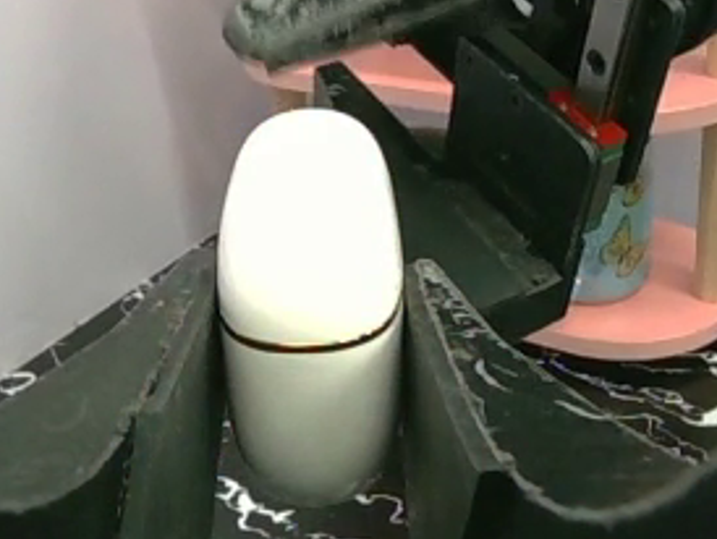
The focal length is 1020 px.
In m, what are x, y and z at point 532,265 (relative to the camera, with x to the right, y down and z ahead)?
(0.041, -0.001, 0.246)

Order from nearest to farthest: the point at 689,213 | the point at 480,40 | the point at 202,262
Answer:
the point at 202,262, the point at 480,40, the point at 689,213

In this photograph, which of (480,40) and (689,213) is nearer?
(480,40)

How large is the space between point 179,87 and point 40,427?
0.80 m

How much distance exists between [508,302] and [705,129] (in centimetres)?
48.2

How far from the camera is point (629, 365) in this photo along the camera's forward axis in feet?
2.39

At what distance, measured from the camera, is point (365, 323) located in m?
0.12

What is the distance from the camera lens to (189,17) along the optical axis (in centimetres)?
85.2

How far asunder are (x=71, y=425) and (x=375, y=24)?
9.3 cm

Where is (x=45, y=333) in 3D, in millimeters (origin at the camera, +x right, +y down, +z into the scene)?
(-247, 50, 808)

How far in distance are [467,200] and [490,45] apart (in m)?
0.04

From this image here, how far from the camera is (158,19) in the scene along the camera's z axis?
819 millimetres

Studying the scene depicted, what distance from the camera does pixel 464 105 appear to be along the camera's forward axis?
0.832ft

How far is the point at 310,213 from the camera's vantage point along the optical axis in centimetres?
12.2

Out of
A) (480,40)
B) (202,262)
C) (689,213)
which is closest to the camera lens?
(202,262)

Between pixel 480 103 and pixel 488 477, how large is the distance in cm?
18.1

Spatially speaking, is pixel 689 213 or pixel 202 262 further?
pixel 689 213

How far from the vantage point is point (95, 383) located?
0.10m

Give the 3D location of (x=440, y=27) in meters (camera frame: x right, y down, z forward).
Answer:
(0.022, -0.064, 0.264)

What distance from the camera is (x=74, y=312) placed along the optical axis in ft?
2.72

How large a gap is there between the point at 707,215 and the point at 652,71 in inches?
20.41

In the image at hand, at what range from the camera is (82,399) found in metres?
0.09
